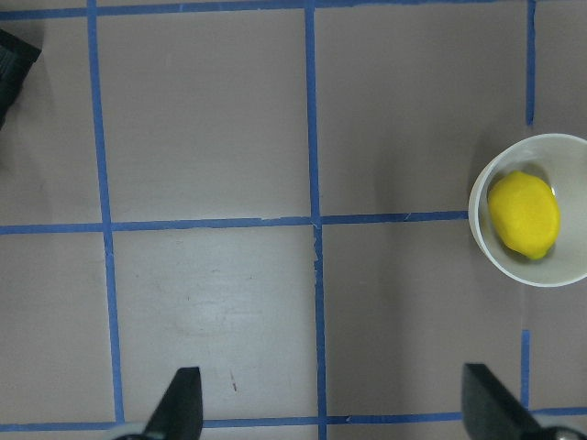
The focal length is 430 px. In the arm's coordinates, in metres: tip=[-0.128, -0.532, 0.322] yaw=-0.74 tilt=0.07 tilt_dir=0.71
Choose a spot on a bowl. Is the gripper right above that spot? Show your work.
Bowl: at (553, 272)
Spot straight below the gripper: (307, 260)
Error right in the image ≈ 0.253 m
Error up in the image ≈ -0.013 m
Image right, in the arm's axes = (cos(yaw), sin(yaw)) = (cos(-0.74), sin(-0.74)) = (0.738, -0.674)
Image up, in the arm's axes = (-sin(yaw), cos(yaw)) = (0.674, 0.738)
Move = error right · image right + error up · image up = 0.253 · (0.738, -0.674) + (-0.013) · (0.674, 0.738) = (0.178, -0.180) m
Target = tip + move = (-0.128, -0.532) + (0.178, -0.180) = (0.050, -0.712) m
Distance to move = √(0.178² + (-0.180)²) = 0.253 m
Lined up (within 0.02 m)? 0.253 ≥ 0.02, so no
